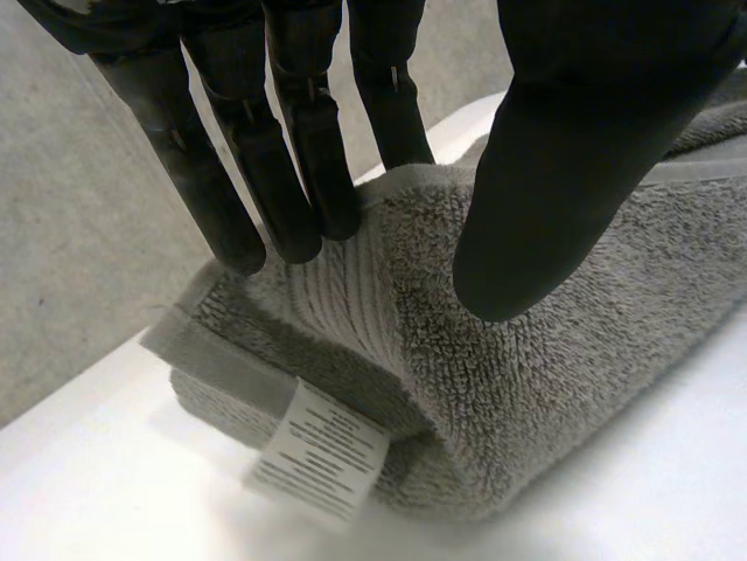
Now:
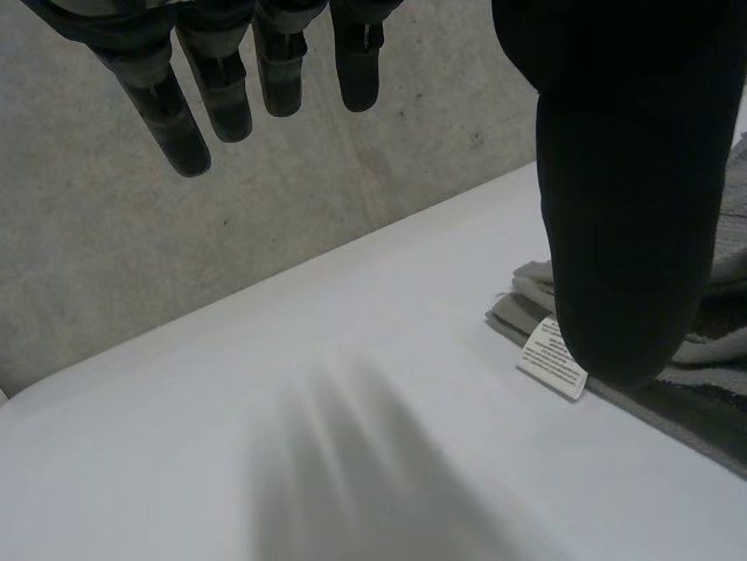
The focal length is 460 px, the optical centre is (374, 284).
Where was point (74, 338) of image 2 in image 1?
out of view
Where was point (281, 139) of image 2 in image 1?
[92, 195]
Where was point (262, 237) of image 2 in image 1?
[93, 308]
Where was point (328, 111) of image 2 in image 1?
[142, 157]
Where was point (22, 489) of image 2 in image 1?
out of view
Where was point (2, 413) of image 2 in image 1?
out of view
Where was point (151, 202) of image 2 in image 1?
out of view
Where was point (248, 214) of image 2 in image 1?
[68, 286]
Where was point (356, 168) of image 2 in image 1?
[187, 212]
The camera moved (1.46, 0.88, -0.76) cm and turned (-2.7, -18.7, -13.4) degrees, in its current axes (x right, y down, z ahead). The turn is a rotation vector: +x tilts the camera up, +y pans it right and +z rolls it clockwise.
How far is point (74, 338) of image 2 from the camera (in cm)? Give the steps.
Match in image 1: out of view, so can't triangulate
Depth ≈ 62.7 cm
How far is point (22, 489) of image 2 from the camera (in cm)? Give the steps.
Match in image 1: out of view, so can't triangulate
Depth ≈ 34.8 cm
